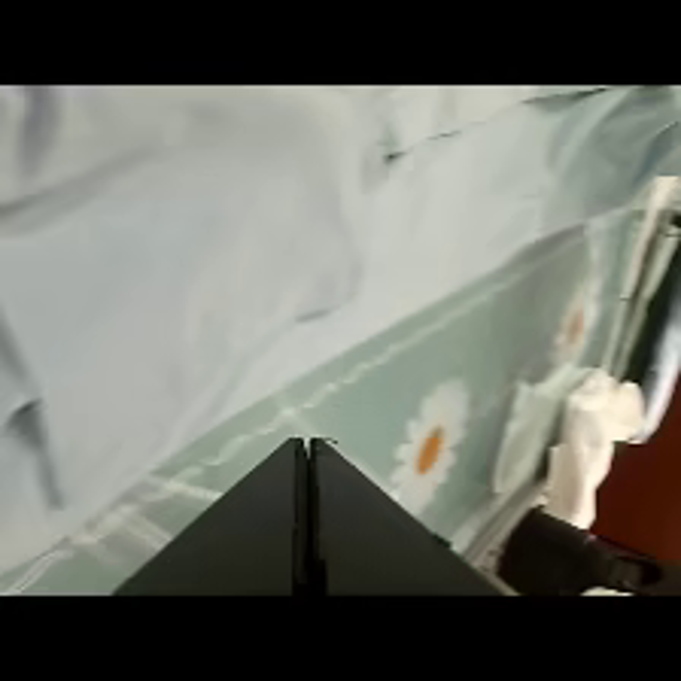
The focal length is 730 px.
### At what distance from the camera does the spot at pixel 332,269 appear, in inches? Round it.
I'd estimate 14 in.

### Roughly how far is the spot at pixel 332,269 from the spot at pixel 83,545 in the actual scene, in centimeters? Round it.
About 17 cm, straight-line.

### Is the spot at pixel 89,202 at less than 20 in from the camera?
Yes

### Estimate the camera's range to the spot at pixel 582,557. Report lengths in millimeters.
Its depth is about 742 mm.

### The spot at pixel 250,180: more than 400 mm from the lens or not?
No

